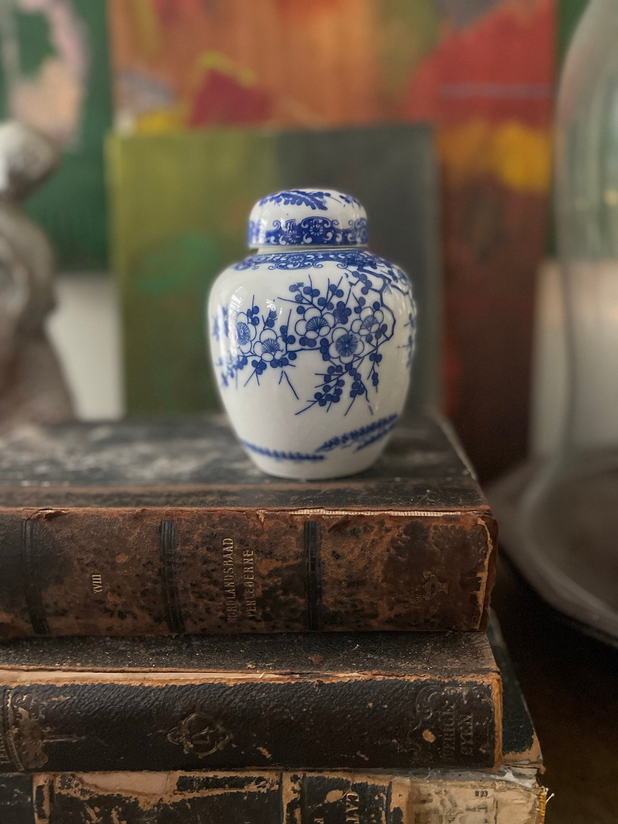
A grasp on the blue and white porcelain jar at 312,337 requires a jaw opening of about 9.1 cm.
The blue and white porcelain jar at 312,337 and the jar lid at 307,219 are 5.5 cm apart.
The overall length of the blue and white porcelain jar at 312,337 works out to 13.0 cm.
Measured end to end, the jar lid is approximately 5.3 cm.
